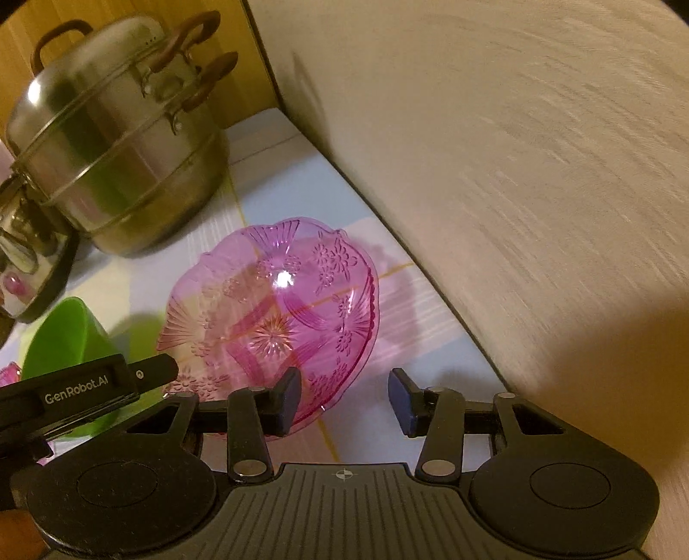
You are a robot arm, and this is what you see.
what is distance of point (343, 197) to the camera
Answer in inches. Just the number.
12.9

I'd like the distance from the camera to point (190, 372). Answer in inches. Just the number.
9.1

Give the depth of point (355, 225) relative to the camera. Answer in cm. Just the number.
30.1

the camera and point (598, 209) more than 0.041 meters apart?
yes

